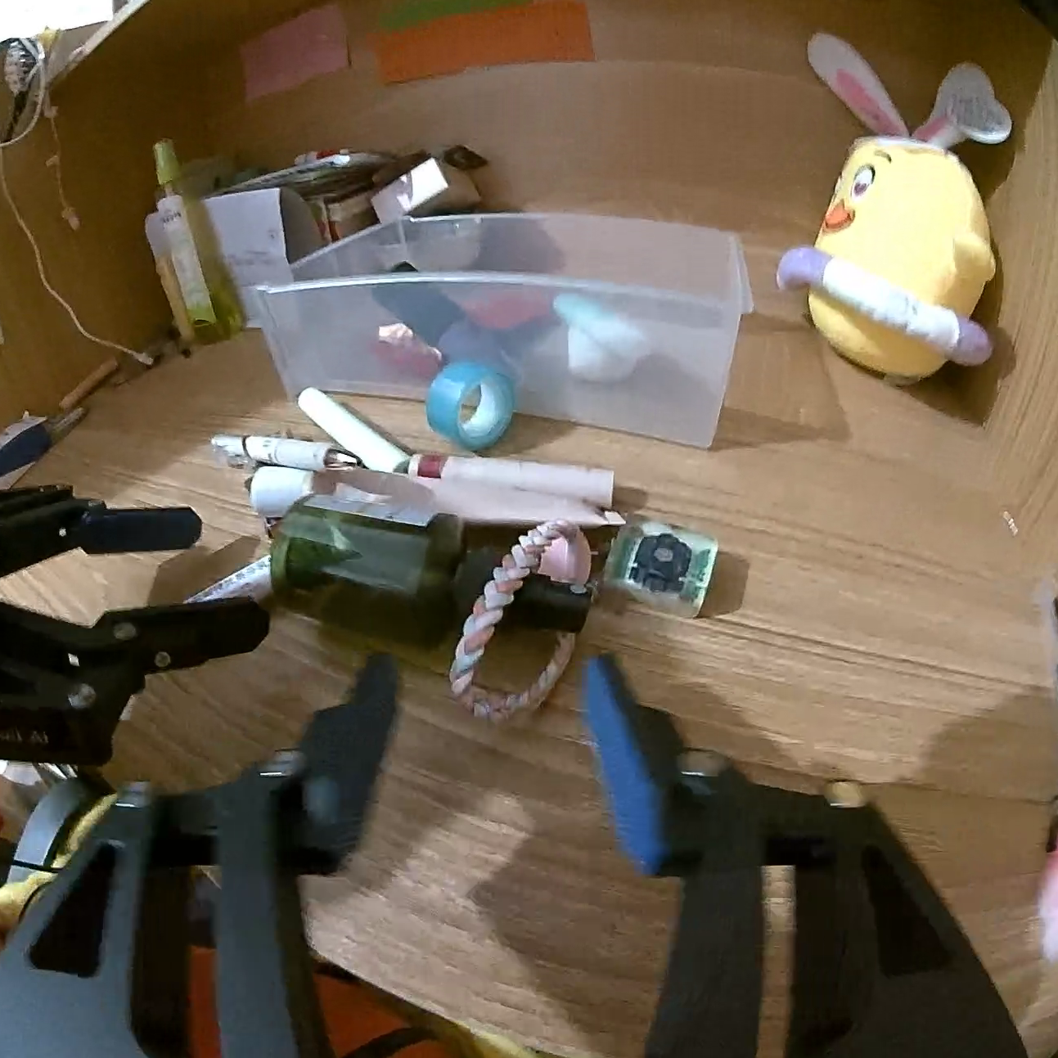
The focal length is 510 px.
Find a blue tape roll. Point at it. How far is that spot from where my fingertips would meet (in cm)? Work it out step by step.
Where the fingertips would meet: at (492, 683), depth ≈ 12.9 cm
Blue tape roll: at (473, 406), depth ≈ 22.9 cm
Forward = object depth - fingertip depth = 22.9 - 12.9 = 10.0 cm
Right of the fingertips ≈ -0.8 cm
Down from the fingertips ≈ -10.0 cm
Straight-line distance = √(forward² + right² + down²) = √(10.0² + (-0.8)² + (-10.0)²) = 14.2 cm
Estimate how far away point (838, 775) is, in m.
0.109
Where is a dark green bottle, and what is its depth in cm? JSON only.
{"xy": [366, 565], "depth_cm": 13.5}
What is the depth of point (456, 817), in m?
0.119
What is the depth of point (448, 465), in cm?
20.1
